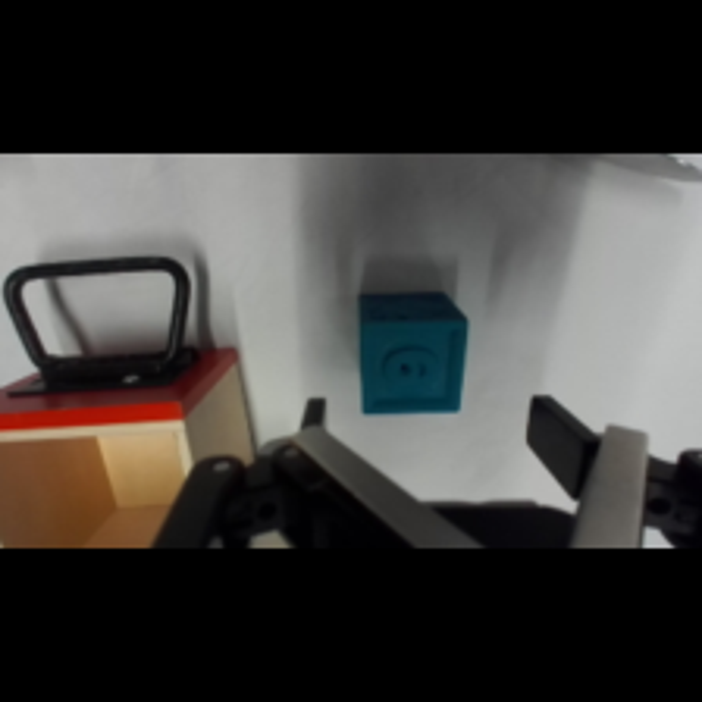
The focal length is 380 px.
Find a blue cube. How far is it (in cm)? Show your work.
Pixel: (412, 352)
Edge pixels: (361, 352), (465, 352)
Size in the image = 465 − 361 = 104 px
Actual size ≈ 5.2 cm
Distance from the camera = focal length × actual size ÷ size in the image = 380 × 5.2 ÷ 104 = 19.0 cm
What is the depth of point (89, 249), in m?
0.221
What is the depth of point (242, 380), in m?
0.252
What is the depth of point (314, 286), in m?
0.229
